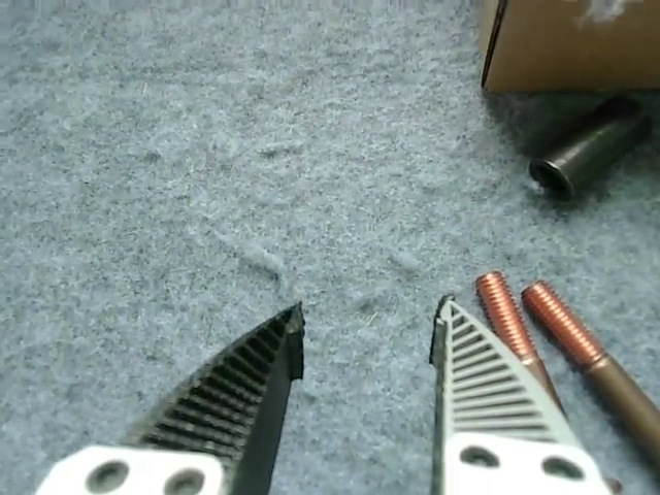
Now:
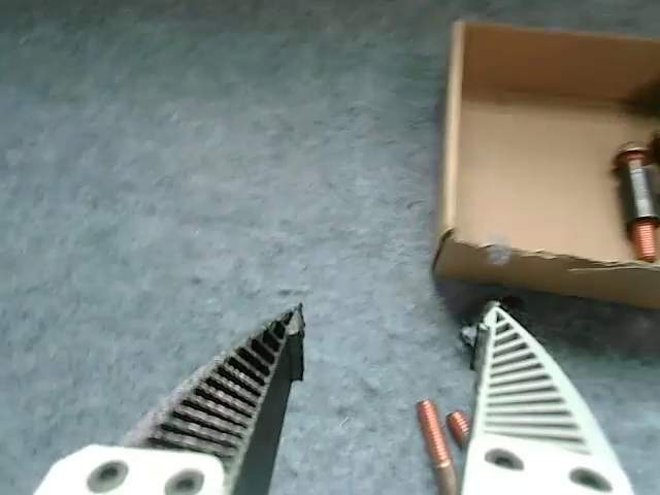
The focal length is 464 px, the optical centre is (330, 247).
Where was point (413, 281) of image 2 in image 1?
[455, 107]
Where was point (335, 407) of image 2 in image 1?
[357, 302]
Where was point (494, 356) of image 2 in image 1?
on the gripper
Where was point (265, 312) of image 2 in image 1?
[248, 186]
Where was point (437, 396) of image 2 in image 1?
[505, 266]
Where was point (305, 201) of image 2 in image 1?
[286, 21]
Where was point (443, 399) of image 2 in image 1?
[515, 270]
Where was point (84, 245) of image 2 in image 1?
[9, 134]
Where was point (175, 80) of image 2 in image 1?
out of view
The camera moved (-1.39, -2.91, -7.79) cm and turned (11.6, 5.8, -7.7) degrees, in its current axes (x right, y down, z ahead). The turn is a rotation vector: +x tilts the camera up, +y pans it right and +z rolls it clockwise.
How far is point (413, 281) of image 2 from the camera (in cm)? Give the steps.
Match in image 1: (455, 107)
Lens distortion: small
Without the rotation = (455, 107) rotated by (-11.6, -5.8, 7.7) degrees = (413, 220)
Shift in y = 220 - 281 = -61 px
Pixels from centre = 220 - 247 = -27 px
Depth = (focal length × move down - pixels from centre × move ahead) / shift = (464 × (-2.91) - (-27) × (-7.79)) / (-61) = (-1350.24 - 210.33) / (-61) = -1560.57 / (-61) = 25.6 cm
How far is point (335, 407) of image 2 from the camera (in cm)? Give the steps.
Match in image 1: (357, 302)
Lens distortion: small
Without the rotation = (357, 302) rotated by (-11.6, -5.8, 7.7) degrees = (296, 401)
Shift in x = 296 - 335 = -39 px
Pixels from centre = 296 - 330 = -34 px
Depth = (focal length × move right - pixels from centre × move ahead) / shift = (464 × (-1.39) - (-34) × (-7.79)) / (-39) = (-644.96 - 264.86) / (-39) = -909.82 / (-39) = 23.3 cm
